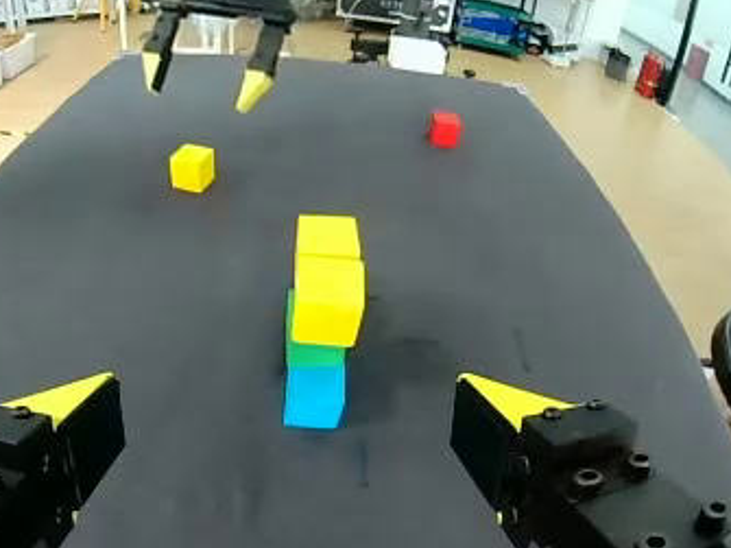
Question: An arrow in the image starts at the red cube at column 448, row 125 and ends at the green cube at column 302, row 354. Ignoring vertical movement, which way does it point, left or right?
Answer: left

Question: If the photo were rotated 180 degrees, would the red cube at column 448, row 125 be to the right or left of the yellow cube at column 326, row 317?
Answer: left

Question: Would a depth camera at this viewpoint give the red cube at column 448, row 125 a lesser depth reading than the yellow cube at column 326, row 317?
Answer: no

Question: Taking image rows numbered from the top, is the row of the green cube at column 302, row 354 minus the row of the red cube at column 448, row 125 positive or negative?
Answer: positive

